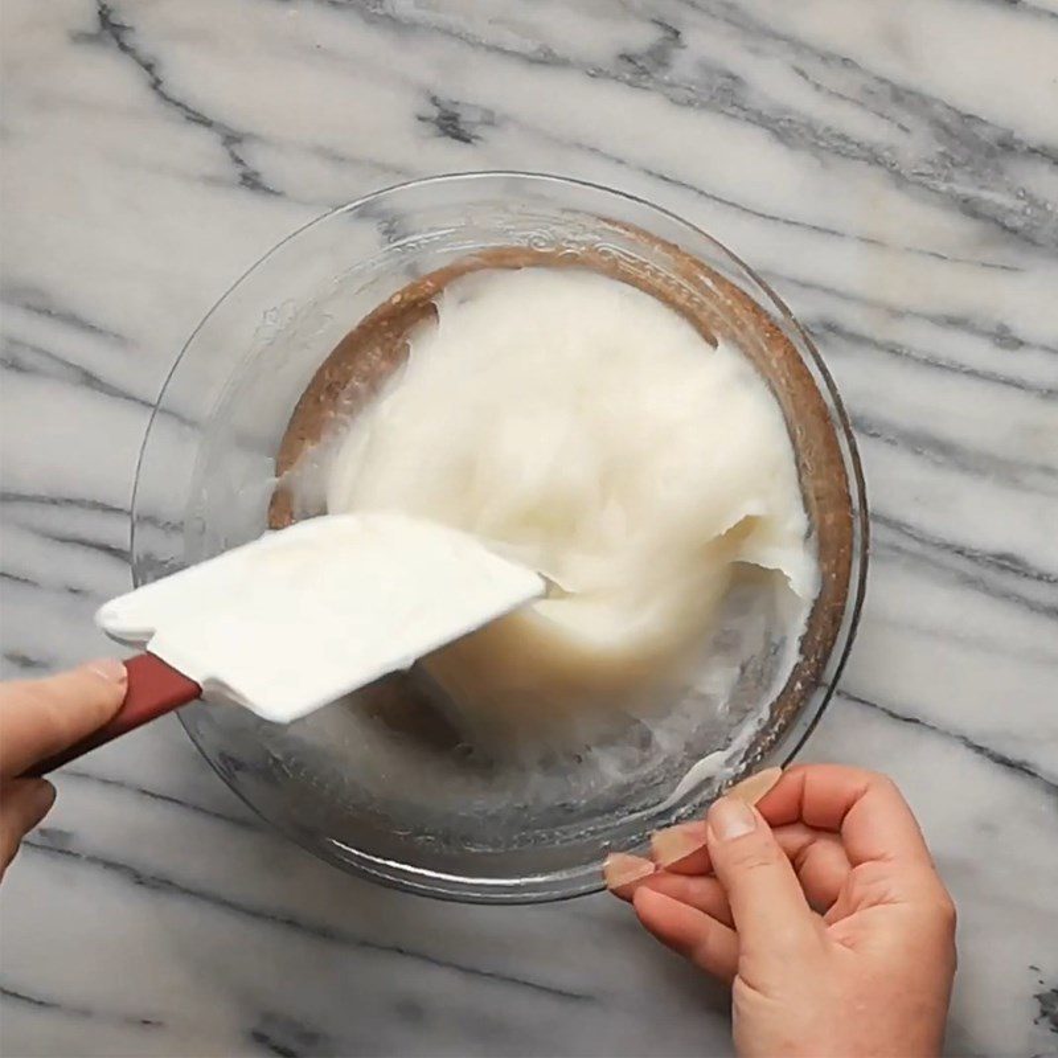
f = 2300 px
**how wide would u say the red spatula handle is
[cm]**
1.7 centimetres

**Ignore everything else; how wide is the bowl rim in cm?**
24.0 centimetres

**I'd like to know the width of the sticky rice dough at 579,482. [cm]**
14.1 centimetres

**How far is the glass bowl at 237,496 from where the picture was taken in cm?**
77.6 centimetres

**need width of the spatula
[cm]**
5.1 centimetres

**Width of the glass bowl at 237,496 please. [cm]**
24.2 centimetres

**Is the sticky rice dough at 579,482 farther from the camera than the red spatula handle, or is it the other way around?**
The sticky rice dough

